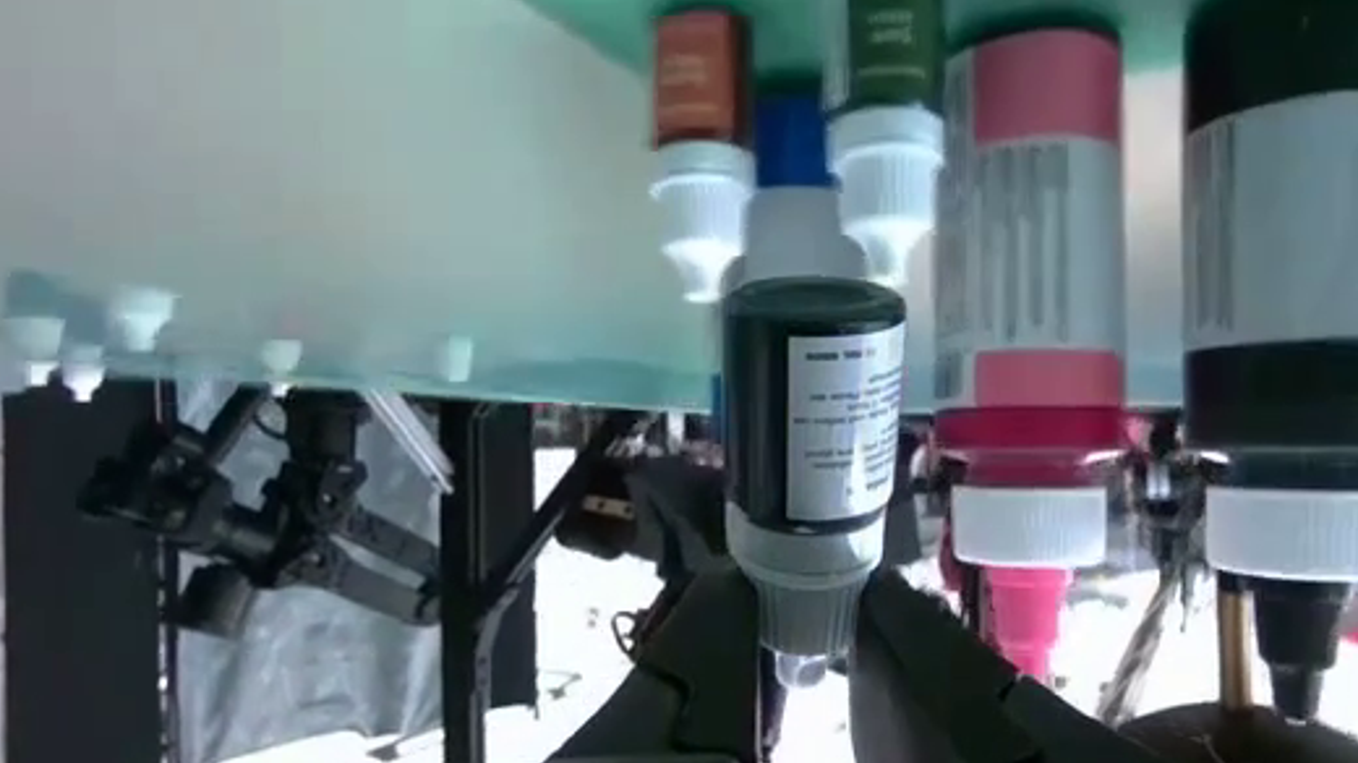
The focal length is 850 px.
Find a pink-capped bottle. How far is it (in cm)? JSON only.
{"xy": [1030, 262], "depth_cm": 14.5}
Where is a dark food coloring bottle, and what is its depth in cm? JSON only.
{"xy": [1307, 58], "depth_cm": 12.7}
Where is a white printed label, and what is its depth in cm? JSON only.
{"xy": [842, 367], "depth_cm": 7.9}
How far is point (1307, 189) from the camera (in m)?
0.127
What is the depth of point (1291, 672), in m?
0.141
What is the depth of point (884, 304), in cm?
8.4
